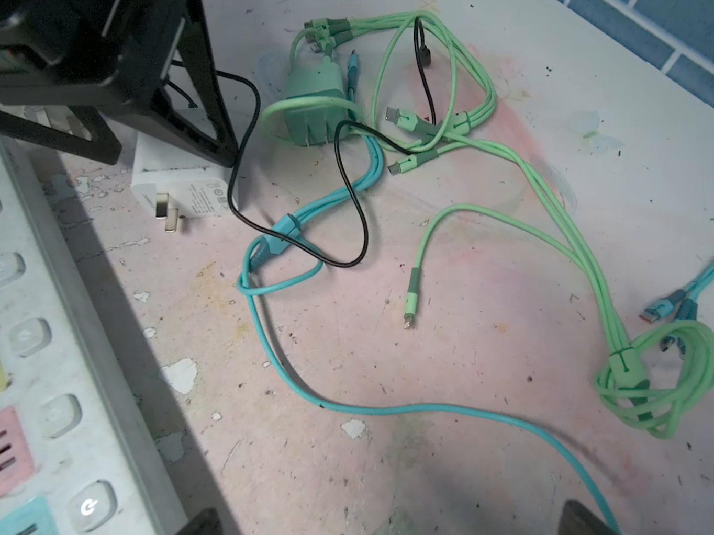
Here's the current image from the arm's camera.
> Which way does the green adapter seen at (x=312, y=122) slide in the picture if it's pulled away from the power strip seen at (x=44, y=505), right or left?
Right.
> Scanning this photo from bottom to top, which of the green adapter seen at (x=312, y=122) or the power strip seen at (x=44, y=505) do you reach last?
The green adapter.
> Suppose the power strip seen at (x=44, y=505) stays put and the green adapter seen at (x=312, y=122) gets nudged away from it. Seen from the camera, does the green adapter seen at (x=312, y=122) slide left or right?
Right.
